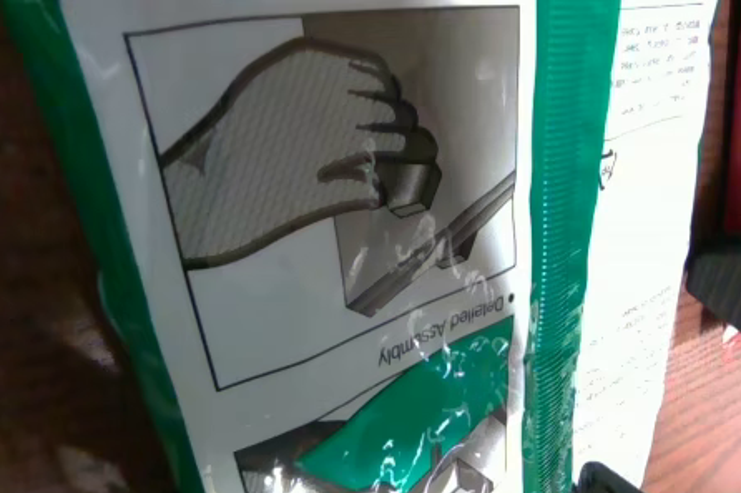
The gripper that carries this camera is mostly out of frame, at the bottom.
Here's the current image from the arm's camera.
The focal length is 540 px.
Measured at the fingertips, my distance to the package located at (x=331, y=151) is 0.059 metres.
